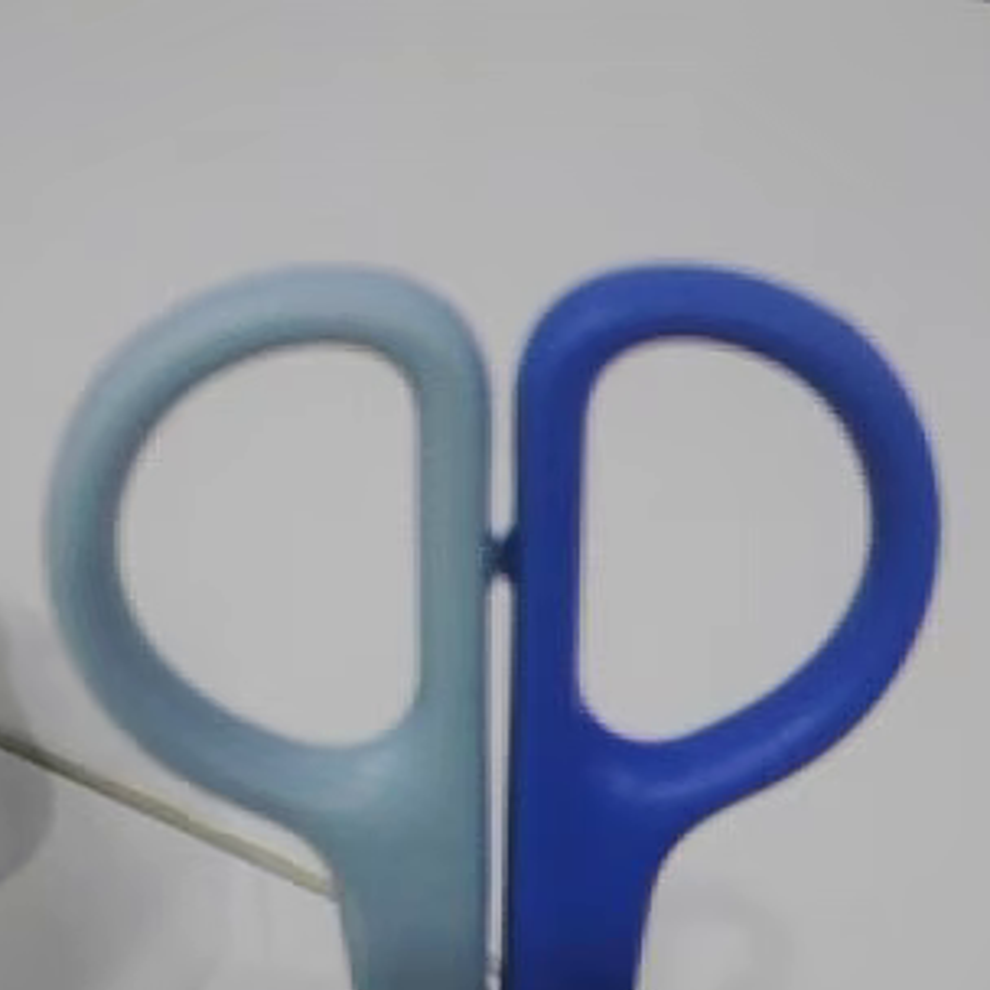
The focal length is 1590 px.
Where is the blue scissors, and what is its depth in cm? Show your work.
Location: (389, 806)
Edges: (83, 669), (897, 669)
Size in the image = 897 - 83 = 814 px
Physical size ≈ 5.3 cm
Distance from the camera = focal length × physical size / size in the image = 1590 × 5.3 / 814 = 10.4 cm
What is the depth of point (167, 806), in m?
0.333
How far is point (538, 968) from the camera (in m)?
0.108
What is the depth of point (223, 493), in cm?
41.8
